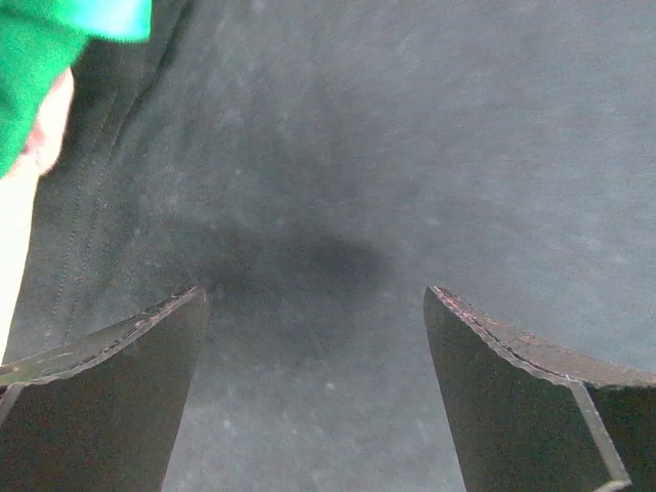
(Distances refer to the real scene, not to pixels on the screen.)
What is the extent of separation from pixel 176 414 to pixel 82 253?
0.250 ft

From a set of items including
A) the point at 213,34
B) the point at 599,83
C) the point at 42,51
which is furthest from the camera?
the point at 599,83

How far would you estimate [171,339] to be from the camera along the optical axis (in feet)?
0.392

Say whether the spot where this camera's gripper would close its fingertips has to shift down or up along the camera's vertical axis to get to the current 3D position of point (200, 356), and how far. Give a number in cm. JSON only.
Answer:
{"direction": "down", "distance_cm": 2.9}

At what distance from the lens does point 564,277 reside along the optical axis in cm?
18.8

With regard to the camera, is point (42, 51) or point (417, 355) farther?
point (417, 355)

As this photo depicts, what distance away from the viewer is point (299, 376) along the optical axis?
0.597ft

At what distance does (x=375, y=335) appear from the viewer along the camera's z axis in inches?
7.16

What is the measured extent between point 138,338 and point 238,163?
0.079 metres

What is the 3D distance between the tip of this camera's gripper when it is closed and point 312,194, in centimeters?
4.1

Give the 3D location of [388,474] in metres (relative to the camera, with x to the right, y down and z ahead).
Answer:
(0.030, 0.114, 0.205)

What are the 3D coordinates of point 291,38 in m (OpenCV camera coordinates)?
(-0.014, -0.077, 0.144)

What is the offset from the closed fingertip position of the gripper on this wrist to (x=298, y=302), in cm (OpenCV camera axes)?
(-0.8, 0.6, 2.3)

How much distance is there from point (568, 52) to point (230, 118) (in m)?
0.137

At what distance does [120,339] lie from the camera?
0.094m

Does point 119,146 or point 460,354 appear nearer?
point 460,354

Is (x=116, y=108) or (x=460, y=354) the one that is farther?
(x=116, y=108)

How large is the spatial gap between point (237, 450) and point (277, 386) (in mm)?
38

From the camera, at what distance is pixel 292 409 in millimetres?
186

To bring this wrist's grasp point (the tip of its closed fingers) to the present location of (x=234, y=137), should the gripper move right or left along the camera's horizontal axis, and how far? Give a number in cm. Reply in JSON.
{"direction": "left", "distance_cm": 3.1}

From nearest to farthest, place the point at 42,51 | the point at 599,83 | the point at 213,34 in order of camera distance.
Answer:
the point at 42,51, the point at 213,34, the point at 599,83

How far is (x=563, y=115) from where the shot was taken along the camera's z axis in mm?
167

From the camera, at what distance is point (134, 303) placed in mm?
162

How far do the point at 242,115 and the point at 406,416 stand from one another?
0.157 metres

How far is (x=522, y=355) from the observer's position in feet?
0.270

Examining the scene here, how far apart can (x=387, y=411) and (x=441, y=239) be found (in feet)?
0.288

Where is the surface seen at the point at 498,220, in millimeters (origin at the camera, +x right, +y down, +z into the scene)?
(74, -14, 175)
